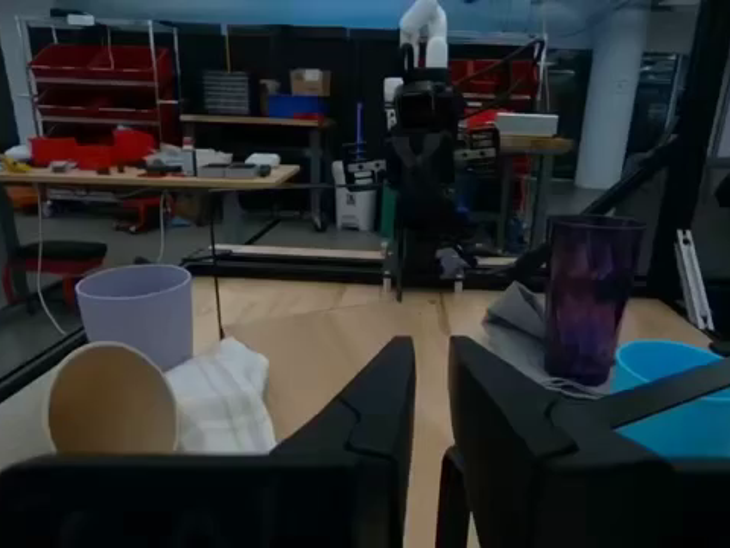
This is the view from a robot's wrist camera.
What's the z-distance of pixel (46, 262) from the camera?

About 277.2 cm.

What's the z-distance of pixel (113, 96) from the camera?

About 485.7 cm.

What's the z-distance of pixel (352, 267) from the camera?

About 82.6 cm.

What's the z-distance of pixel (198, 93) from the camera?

About 492.8 cm.

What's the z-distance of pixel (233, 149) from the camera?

About 492.1 cm.

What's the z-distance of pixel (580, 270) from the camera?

About 44.3 cm.

